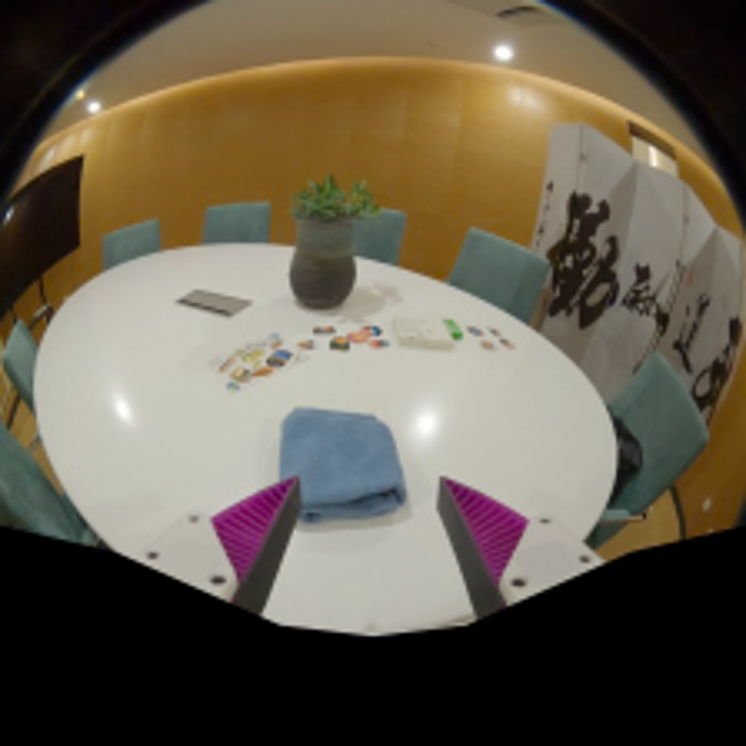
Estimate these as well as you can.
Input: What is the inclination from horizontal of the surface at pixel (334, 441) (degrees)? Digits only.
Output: 0
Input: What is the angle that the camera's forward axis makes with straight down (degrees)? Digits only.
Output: 52
